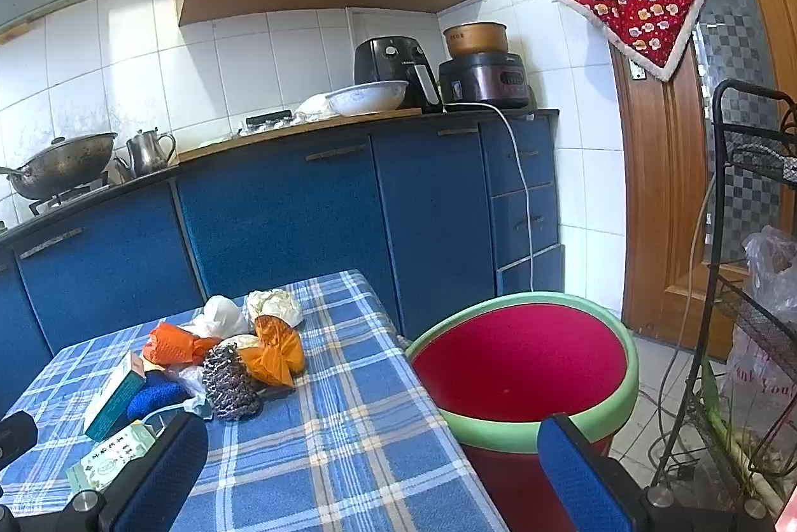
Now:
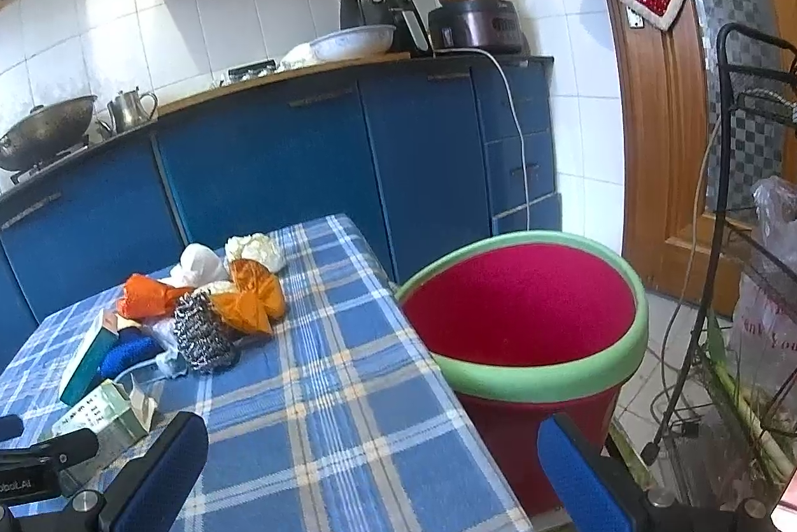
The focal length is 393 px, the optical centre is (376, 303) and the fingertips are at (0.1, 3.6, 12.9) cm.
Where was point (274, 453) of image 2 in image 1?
[298, 495]
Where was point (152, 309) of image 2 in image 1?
[180, 358]
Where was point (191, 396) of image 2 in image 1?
[218, 441]
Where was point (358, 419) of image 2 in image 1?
[374, 467]
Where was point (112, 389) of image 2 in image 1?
[143, 430]
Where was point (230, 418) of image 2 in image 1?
[257, 463]
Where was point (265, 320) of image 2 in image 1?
[287, 374]
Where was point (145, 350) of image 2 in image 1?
[172, 395]
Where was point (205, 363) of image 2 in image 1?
[231, 411]
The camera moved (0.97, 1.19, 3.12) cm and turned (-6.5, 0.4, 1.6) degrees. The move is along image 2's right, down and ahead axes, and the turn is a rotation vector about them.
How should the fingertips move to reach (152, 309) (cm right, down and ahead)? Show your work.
Match in image 1: (180, 358)
Lens distortion: too large to triangulate
Depth ≈ 29.5 cm
Right of the camera ≈ -19.1 cm
Down from the camera ≈ 0.5 cm
From the fingertips = (right, down, depth) - fingertips = (-19.1, 0.5, 29.5) - (0.1, 3.6, 12.9) = (-19.2, -3.1, 16.6) cm
Between the fingers? no
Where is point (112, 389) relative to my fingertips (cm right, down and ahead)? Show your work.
Match in image 1: (143, 430)
Lens distortion: too large to triangulate
Depth ≈ 23.2 cm
Right of the camera ≈ -19.1 cm
Down from the camera ≈ 6.2 cm
From the fingertips = (right, down, depth) - fingertips = (-19.1, 6.2, 23.2) - (0.1, 3.6, 12.9) = (-19.2, 2.6, 10.3) cm
Between the fingers? no
